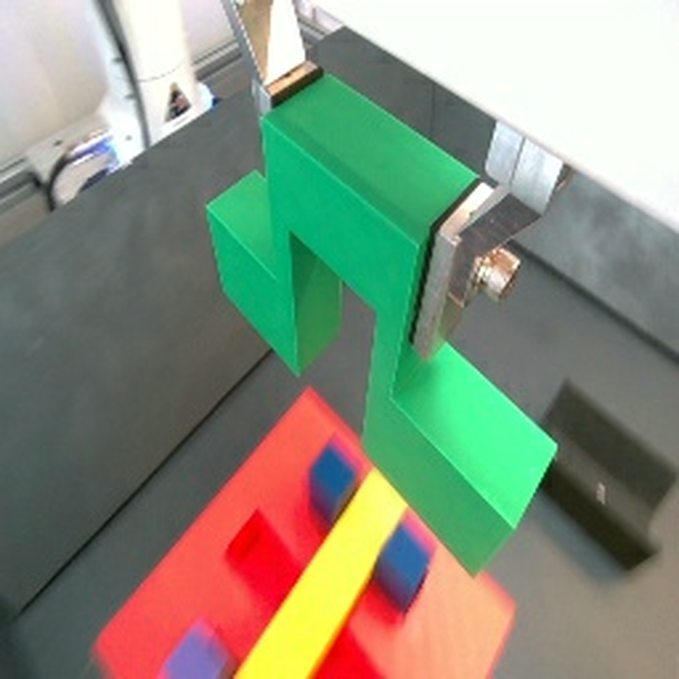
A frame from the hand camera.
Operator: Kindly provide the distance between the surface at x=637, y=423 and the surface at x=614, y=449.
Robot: 6.8 cm
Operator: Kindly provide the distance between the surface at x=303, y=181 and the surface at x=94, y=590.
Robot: 37.9 cm
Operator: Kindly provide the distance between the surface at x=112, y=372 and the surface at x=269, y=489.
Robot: 17.7 cm
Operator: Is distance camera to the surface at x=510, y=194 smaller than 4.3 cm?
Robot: no
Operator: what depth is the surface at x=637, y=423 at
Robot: 46.2 cm
